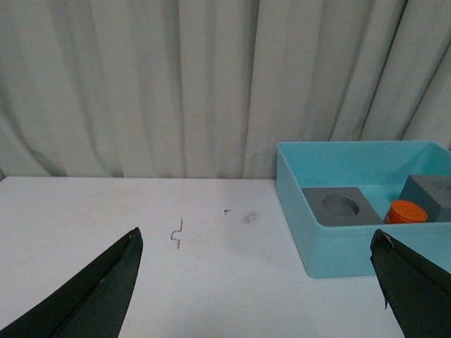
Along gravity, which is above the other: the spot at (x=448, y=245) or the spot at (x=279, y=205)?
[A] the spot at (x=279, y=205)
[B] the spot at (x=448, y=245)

B

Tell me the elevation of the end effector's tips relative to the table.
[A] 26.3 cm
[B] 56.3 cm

A

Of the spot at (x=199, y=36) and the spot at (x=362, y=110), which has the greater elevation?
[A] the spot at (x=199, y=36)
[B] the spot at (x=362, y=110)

A

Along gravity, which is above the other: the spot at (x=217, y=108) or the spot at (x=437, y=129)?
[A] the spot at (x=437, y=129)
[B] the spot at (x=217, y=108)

B

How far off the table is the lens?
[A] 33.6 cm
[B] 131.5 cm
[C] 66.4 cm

A

